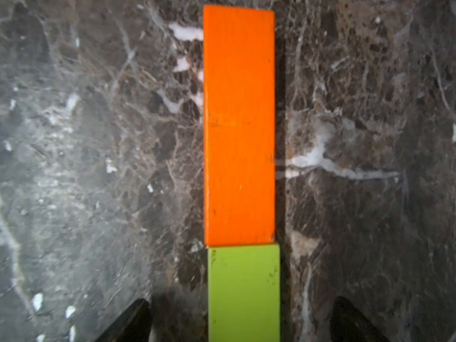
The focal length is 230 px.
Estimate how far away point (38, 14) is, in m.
0.093
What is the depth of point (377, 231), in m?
0.116
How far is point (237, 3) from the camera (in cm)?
10.4
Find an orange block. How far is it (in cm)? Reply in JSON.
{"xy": [237, 125], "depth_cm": 9.0}
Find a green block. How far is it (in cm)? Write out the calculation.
Position in the image: (243, 306)
Edge pixels: (208, 309), (279, 309)
Span in pixels = 279 - 208 = 71 px
Real span ≈ 2.9 cm
Distance from the camera = focal length × real span / span in pixels = 230 × 2.9 / 71 = 9.4 cm
